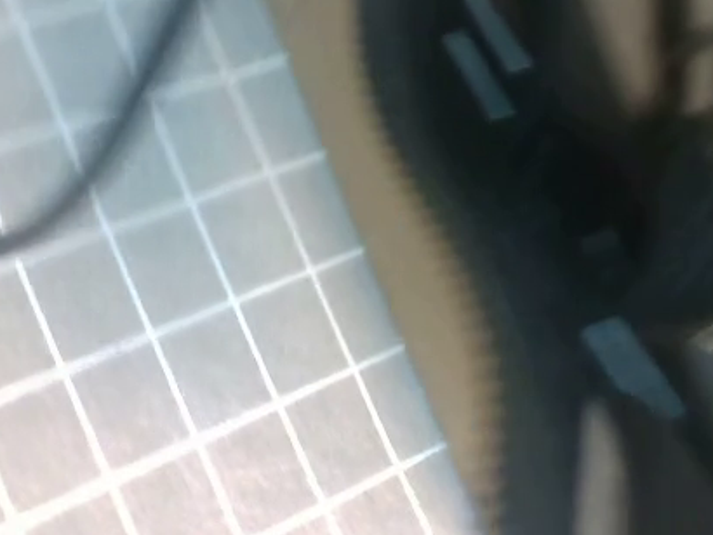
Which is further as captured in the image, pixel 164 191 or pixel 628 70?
pixel 164 191

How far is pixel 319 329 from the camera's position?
46.6 centimetres

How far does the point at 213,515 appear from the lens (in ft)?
1.419

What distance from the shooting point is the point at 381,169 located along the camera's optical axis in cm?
43.1

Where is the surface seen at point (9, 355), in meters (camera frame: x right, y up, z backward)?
(-0.139, -0.035, -0.418)

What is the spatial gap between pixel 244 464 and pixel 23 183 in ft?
0.492

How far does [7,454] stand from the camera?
410 millimetres

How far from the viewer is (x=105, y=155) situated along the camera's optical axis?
0.447 m

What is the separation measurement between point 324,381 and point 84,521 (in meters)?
0.116

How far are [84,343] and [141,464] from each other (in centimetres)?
5.5

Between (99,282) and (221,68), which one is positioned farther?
(221,68)

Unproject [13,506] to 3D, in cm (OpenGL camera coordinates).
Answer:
(-13.4, -9.3, -40.7)

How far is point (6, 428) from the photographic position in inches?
16.23

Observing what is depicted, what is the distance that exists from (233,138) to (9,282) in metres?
0.117

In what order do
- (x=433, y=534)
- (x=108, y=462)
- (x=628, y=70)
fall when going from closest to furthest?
(x=628, y=70), (x=108, y=462), (x=433, y=534)

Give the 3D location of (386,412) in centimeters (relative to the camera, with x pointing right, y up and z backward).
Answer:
(1.4, -6.5, -46.9)

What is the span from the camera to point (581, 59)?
0.211 meters

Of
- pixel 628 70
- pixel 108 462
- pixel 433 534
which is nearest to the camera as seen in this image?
pixel 628 70

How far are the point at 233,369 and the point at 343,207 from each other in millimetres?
92

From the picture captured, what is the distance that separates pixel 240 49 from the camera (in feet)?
1.572

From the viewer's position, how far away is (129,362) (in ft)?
1.424

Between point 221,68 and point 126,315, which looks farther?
point 221,68

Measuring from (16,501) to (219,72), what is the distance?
20.4 centimetres
